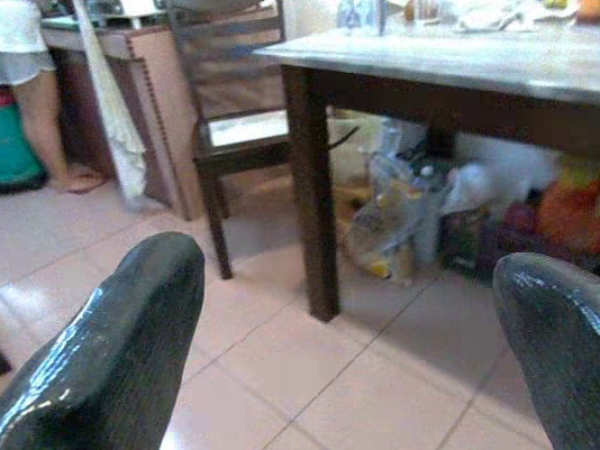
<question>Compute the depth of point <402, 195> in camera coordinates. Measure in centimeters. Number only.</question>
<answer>120.6</answer>
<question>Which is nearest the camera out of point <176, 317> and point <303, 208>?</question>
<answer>point <176, 317></answer>
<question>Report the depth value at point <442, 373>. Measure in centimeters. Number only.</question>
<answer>105.7</answer>
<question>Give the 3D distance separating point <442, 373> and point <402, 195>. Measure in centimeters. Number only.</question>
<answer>45.8</answer>
